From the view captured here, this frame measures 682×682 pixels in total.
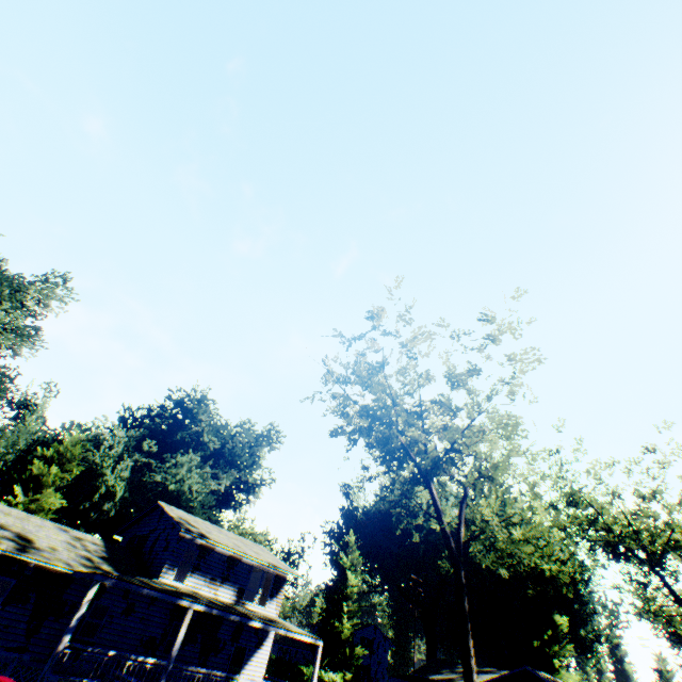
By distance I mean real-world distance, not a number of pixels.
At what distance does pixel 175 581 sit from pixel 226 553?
373cm

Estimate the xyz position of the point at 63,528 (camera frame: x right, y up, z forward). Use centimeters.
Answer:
(-1816, -1224, 2231)

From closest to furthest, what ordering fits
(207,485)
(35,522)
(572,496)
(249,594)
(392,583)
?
(35,522), (249,594), (207,485), (572,496), (392,583)

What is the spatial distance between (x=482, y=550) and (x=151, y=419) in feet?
181

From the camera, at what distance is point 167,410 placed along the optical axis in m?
54.2

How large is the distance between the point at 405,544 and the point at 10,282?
64910 mm

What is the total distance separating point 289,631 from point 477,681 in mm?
33148

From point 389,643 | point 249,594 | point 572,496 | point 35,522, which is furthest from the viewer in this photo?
point 389,643

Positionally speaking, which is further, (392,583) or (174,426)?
(392,583)

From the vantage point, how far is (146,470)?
40.7 meters

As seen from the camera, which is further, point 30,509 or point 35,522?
point 30,509

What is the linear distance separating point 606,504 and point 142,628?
1634 inches

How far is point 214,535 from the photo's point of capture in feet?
82.6

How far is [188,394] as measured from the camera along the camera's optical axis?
5062cm

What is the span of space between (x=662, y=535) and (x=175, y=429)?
5529cm

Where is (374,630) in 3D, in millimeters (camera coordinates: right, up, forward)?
(6106, -52630, 62031)

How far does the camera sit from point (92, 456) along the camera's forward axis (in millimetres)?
36656

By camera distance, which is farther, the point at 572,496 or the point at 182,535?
the point at 572,496

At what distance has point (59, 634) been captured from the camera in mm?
17375

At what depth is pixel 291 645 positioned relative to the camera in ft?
199

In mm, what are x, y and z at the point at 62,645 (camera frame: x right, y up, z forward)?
(-11409, -12456, 13961)

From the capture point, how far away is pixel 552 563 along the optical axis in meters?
58.1

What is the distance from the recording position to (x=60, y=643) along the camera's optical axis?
14.0 metres
